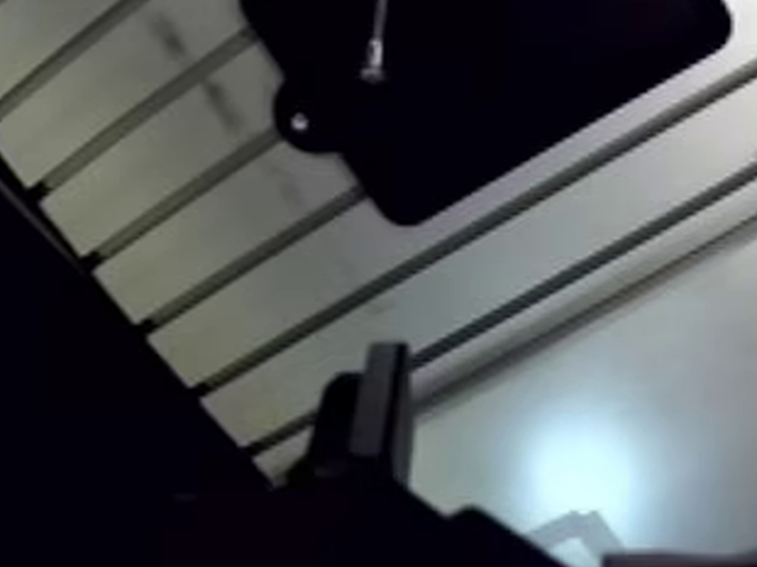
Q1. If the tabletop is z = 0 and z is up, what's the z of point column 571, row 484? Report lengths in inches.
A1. About 0.0 in.

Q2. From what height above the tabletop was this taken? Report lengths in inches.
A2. About 18.2 in.

